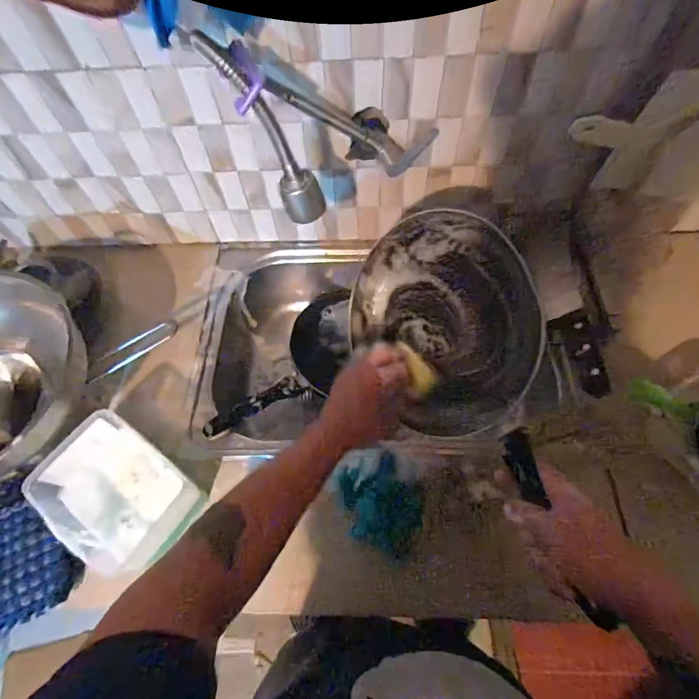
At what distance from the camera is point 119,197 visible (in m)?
0.673

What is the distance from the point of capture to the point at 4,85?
1.693 ft

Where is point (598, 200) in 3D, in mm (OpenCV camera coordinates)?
(376, -226, 603)

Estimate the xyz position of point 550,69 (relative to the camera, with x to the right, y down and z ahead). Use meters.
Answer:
(0.258, -0.360, 0.511)

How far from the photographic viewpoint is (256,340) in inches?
31.96

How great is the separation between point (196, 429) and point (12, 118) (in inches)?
19.77

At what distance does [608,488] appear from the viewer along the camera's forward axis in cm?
52.8

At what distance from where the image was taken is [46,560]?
0.508 m

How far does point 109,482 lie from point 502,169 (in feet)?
2.337

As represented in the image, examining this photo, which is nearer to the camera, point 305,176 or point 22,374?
point 305,176

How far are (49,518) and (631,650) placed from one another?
22.91 inches

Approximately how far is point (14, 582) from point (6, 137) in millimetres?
607

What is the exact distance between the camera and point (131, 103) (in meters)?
0.549

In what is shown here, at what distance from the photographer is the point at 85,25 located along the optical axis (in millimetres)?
469

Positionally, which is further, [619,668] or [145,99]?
[145,99]

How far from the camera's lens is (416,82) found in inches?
20.91

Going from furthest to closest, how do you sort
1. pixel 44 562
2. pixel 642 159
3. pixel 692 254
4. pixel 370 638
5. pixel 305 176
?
pixel 692 254, pixel 642 159, pixel 44 562, pixel 305 176, pixel 370 638

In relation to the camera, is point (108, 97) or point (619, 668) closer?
point (619, 668)

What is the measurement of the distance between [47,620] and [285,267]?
26.01 inches

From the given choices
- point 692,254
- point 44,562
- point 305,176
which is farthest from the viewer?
point 692,254

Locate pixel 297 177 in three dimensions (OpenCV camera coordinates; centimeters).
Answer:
(-5.8, -19.4, 44.8)

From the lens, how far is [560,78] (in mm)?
513

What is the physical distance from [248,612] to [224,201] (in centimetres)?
60.7
